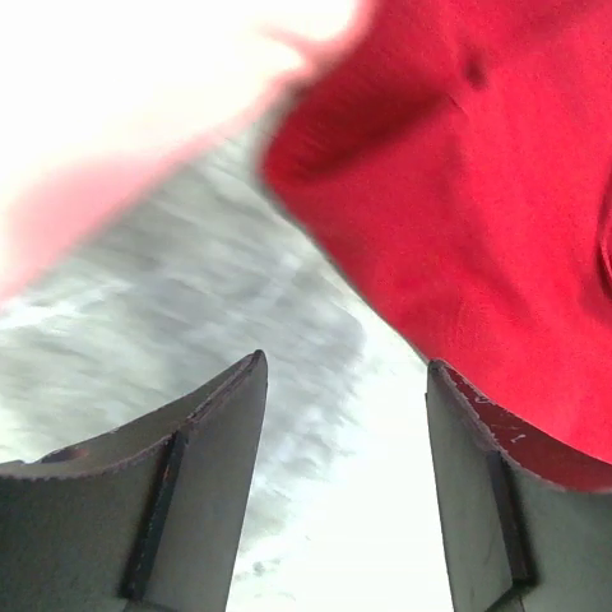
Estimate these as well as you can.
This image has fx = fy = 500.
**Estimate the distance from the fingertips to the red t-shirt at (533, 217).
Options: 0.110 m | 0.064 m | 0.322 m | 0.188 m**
0.110 m

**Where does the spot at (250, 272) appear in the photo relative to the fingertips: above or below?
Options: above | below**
above

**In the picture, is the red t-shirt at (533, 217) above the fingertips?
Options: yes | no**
yes

